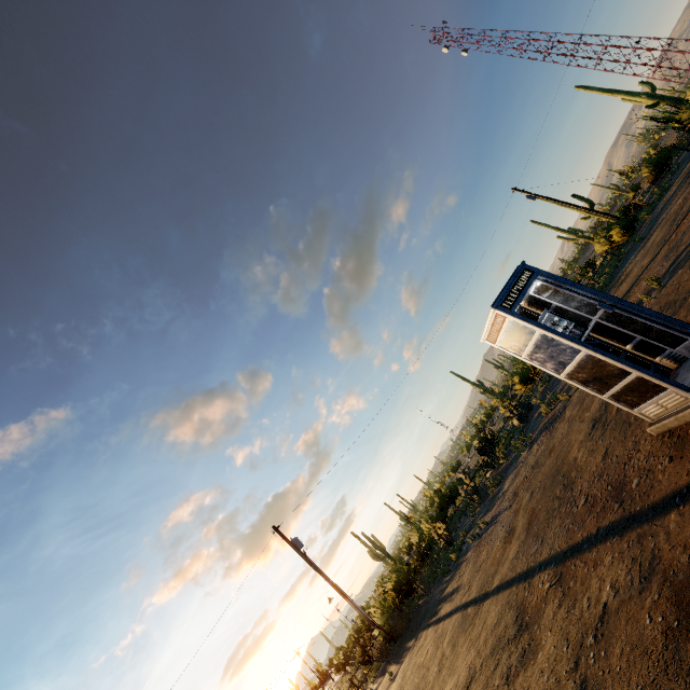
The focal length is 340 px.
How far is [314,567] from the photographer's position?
744 inches

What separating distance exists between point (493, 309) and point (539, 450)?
29.0 feet

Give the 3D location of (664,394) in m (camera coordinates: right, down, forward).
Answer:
(4.00, 0.61, 4.32)

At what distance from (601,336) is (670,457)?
1960 millimetres

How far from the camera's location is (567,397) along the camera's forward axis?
464 inches

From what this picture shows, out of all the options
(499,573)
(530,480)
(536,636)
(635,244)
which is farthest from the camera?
(635,244)

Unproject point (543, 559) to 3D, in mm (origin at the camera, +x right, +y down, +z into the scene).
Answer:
(3466, 3729, 6012)

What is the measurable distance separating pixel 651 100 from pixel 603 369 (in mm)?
36682

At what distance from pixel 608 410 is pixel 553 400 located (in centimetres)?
679

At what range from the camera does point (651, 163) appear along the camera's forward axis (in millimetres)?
25578

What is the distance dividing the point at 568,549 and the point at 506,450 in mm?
15137

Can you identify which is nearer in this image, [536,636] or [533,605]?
[536,636]

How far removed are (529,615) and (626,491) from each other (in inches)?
97.1

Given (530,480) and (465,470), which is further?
(465,470)

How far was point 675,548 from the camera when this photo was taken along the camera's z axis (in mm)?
3334

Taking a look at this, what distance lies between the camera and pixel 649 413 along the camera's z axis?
4770 millimetres

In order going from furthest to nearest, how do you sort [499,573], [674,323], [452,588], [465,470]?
[465,470] → [452,588] → [499,573] → [674,323]

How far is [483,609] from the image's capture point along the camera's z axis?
747cm

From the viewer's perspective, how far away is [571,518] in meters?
5.96

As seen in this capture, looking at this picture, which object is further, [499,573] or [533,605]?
[499,573]

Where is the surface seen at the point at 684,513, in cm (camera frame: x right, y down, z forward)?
(346, 172, 352)

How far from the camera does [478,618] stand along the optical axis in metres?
7.48

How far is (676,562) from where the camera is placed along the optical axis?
324 cm
